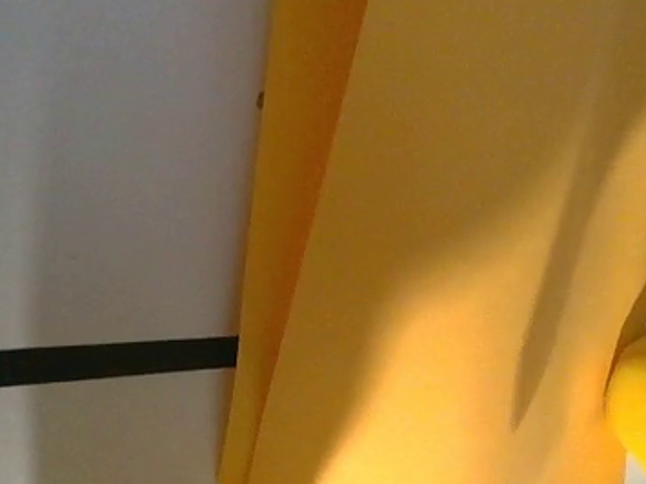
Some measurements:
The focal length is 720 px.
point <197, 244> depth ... 8.6 centimeters
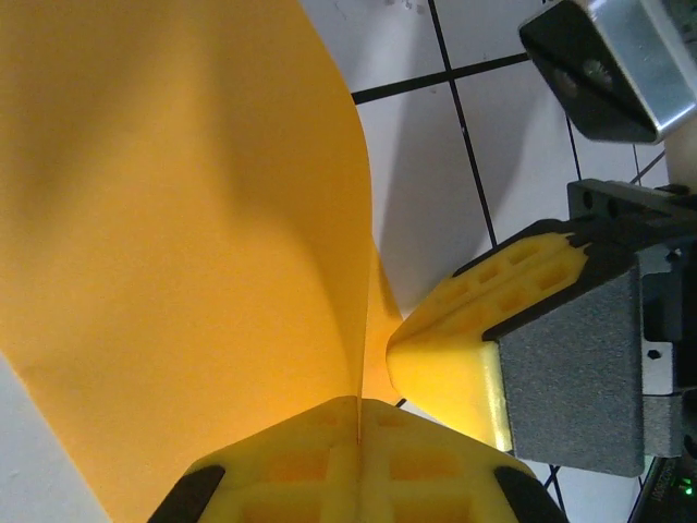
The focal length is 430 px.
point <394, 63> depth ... 15.2 centimeters
